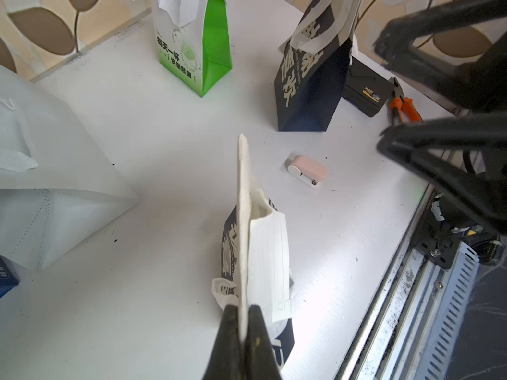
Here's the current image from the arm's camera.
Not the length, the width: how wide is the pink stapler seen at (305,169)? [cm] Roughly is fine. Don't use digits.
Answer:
Four centimetres.
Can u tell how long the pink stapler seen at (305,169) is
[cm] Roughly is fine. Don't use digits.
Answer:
Six centimetres.
